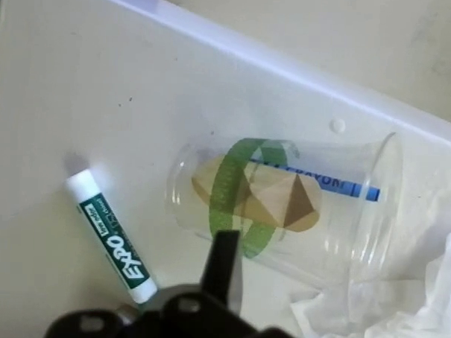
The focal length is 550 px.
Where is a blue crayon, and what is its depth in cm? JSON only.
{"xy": [332, 185], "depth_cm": 30.7}
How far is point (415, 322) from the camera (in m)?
0.305
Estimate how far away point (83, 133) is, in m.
0.346
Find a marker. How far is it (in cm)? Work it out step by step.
Pixel: (80, 182)
Edge pixels: (75, 175), (148, 299)
Size in the image = sqrt((148 - 75)^2 + (299 - 175)^2) = 144 px
Physical size ≈ 9.3 cm
Distance from the camera = focal length * physical size / size in the image = 550 * 9.3 / 144 = 35.5 cm
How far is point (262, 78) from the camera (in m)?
0.308
